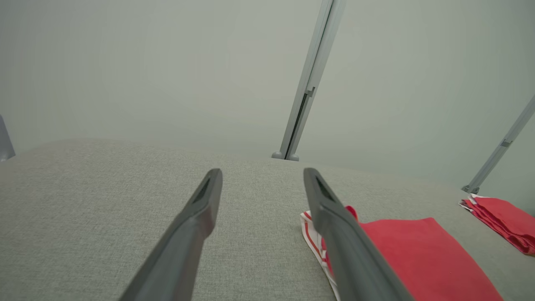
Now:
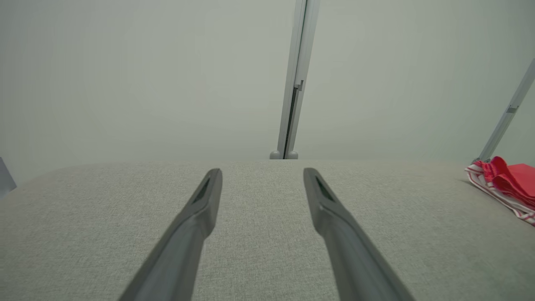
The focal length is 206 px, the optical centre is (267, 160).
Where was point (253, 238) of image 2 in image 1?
[262, 228]
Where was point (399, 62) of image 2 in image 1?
[407, 83]
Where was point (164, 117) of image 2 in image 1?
[175, 103]
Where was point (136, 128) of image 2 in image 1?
[145, 110]
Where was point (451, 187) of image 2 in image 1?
[443, 206]
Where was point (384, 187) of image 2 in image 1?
[383, 198]
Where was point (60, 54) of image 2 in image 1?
[81, 25]
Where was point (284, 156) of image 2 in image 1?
[285, 157]
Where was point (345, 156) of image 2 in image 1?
[344, 166]
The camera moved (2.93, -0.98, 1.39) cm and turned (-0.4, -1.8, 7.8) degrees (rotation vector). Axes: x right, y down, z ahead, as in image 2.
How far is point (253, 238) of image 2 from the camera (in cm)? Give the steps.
In image 1: (262, 228)
Lens distortion: small
Without the rotation = (262, 228) rotated by (0.4, 1.8, -7.8) degrees = (278, 226)
Disparity in x = 278 - 253 = 25 px
Pixels from centre = 278 - 267 = 11 px
Depth = (focal length * move right - pixels from centre * move ahead) / disparity = (206 * 2.93 - 11 * 1.39) / 25 = (603.58 - 15.29) / 25 = 588.29 / 25 = 23.5 cm
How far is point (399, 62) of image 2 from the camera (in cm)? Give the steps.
In image 1: (407, 83)
Lens distortion: small
Without the rotation = (407, 83) rotated by (0.4, 1.8, -7.8) degrees = (405, 60)
Disparity in x = 405 - 399 = 6 px, too small to triangulate
Depth by eye ≈ 69.6 cm
